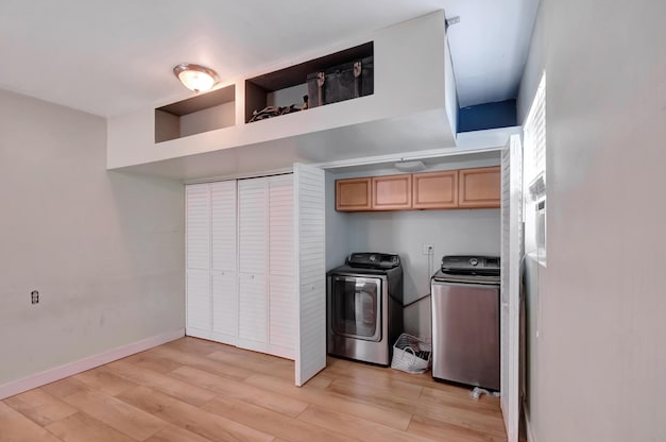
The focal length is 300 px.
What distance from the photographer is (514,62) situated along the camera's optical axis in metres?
2.16

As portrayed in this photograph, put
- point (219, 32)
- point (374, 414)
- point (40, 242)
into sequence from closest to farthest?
point (219, 32) < point (374, 414) < point (40, 242)

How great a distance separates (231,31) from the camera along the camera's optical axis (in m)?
1.78

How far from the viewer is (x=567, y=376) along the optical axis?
3.61 ft

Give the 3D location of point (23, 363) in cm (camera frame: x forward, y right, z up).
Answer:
(262, -273, -126)

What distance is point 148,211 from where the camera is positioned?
11.8ft

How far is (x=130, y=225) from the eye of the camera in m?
3.42

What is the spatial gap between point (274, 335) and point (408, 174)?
2289 mm

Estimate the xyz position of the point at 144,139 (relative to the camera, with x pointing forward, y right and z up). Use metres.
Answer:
(2.85, -1.81, 0.78)

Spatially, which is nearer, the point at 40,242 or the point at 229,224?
the point at 40,242

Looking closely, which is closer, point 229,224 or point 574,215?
point 574,215

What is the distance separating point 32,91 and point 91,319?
7.21ft

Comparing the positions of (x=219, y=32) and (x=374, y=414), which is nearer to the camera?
(x=219, y=32)

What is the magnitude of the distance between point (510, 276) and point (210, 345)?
3.35 meters

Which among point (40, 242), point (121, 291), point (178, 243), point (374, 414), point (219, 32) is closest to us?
point (219, 32)

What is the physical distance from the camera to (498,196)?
2722 millimetres

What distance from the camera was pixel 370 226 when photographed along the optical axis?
12.0ft

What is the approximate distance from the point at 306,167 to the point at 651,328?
2486 mm

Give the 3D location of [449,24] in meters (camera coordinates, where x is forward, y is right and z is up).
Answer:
(1.74, 0.68, 1.14)

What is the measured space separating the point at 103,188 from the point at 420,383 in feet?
12.3

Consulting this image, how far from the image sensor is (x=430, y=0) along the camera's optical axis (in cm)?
154

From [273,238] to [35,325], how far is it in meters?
2.26

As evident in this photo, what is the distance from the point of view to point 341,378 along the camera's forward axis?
9.18ft
